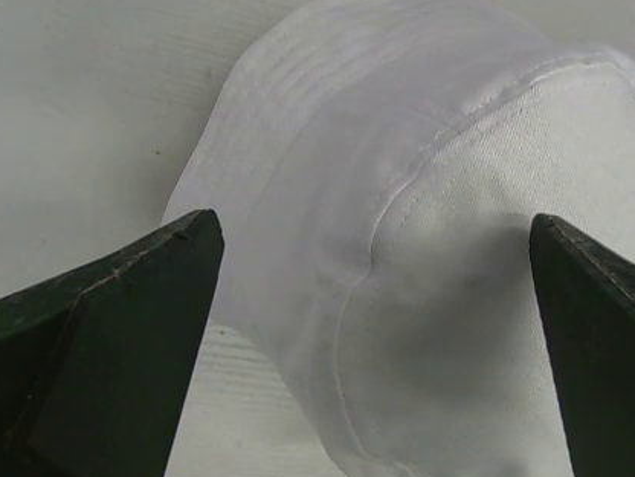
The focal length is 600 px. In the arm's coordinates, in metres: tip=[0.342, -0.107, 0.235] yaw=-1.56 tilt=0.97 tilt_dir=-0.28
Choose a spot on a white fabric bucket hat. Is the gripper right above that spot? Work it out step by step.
White fabric bucket hat: pixel (452, 231)
Spot straight below the gripper: (370, 226)
Offset right in the image ≈ 0.020 m
Offset up in the image ≈ 0.000 m
Image right, in the arm's axes = (cos(yaw), sin(yaw)) = (cos(-1.56), sin(-1.56)) = (0.011, -1.000)
Image up, in the arm's axes = (-sin(yaw), cos(yaw)) = (1.000, 0.011)
Move = offset right × image right + offset up × image up = 0.020 × (0.011, -1.000) + 0.000 × (1.000, 0.011) = (0.000, -0.020) m
Target = tip + move = (0.342, -0.107) + (0.000, -0.020) = (0.342, -0.127) m
Length of the move = √(0.000² + (-0.020)²) = 0.02000 m
Lined up (within 0.02 m)? 0.02000 ≥ 0.02, so no
